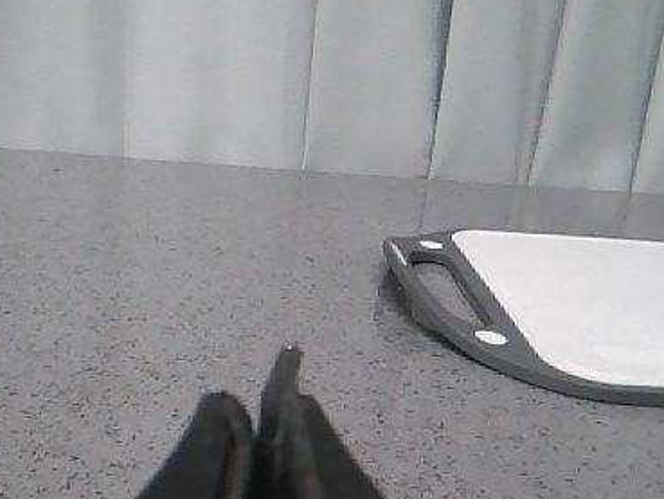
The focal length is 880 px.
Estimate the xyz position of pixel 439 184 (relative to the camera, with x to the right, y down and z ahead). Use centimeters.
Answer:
(9.4, -5.7, 78.2)

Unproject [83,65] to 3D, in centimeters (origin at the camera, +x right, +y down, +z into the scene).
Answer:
(-21.1, -15.6, 73.9)

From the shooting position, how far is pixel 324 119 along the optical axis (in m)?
0.774

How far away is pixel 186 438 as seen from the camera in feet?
0.345

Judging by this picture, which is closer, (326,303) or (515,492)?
(515,492)

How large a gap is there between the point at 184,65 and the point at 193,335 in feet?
1.272

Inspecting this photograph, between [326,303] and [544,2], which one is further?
[544,2]

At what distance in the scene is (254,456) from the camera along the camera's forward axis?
113mm

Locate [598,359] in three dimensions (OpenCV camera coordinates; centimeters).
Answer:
(12.5, 5.2, 42.7)

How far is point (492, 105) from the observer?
0.785m

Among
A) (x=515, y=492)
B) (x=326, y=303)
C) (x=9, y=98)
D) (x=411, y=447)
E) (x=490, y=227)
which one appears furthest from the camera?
(x=9, y=98)

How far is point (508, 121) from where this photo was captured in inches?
31.23

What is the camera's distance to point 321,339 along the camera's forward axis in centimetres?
43.1

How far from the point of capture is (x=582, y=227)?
0.687 metres

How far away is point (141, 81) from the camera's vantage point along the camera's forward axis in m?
0.748

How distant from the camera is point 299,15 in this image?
0.741 metres

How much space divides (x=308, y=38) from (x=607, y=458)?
0.490m

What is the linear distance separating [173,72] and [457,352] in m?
0.421

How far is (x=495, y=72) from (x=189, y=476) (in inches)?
28.35

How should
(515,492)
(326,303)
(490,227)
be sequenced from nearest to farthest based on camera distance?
(515,492)
(326,303)
(490,227)

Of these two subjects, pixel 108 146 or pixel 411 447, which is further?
pixel 108 146

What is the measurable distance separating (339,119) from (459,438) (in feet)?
1.524

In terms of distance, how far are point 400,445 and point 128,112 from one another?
50.1cm
